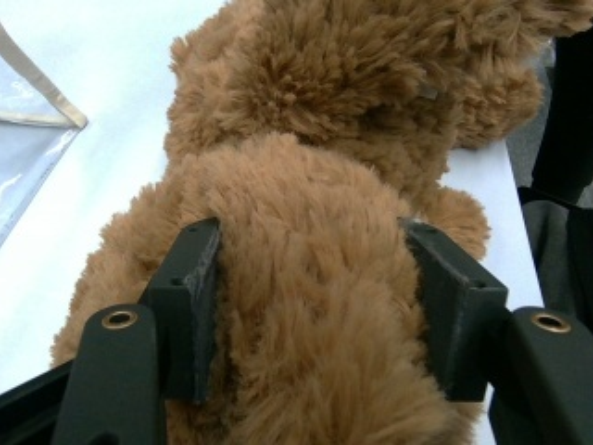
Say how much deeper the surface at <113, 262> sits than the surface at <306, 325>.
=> 2.8 centimeters
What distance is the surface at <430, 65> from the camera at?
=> 13.5 centimeters
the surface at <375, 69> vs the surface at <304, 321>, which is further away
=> The surface at <375, 69>
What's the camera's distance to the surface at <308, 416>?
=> 7.5 centimeters
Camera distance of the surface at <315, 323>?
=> 8.1 centimeters
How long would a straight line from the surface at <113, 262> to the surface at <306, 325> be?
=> 6.1 centimeters
